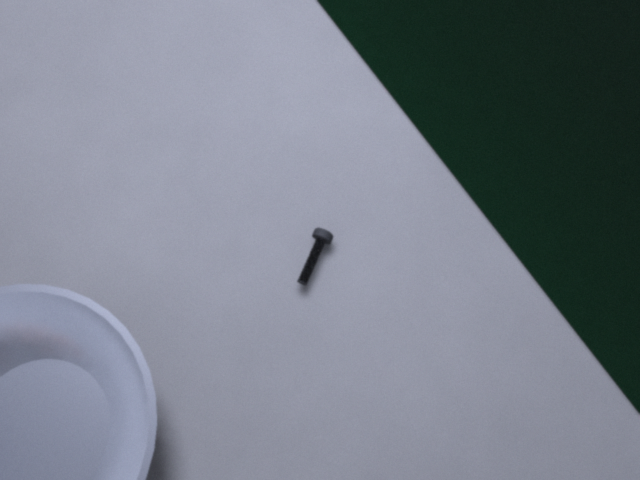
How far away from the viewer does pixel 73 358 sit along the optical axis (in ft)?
0.842

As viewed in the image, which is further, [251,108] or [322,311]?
[251,108]

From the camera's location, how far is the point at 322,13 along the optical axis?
31.7cm

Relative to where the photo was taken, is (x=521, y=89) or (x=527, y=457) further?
(x=521, y=89)

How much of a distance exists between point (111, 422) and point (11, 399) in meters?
0.044

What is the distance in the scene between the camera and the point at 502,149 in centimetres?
56.2

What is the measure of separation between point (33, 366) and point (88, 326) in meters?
0.034

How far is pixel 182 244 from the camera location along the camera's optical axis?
0.278 m

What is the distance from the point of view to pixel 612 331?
22.31 inches

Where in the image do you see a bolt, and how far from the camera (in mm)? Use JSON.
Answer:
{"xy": [315, 253], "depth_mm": 270}

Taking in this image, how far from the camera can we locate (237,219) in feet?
0.924

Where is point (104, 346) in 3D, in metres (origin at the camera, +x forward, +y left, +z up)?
(0.249, 0.089, -0.044)

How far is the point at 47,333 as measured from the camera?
0.254 m

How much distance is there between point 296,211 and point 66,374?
0.123 m

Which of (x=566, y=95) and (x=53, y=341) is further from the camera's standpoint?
(x=566, y=95)

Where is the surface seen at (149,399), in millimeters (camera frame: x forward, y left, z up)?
(226, 64, -60)

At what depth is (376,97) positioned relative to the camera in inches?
11.88

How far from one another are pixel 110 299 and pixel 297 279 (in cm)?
8.5
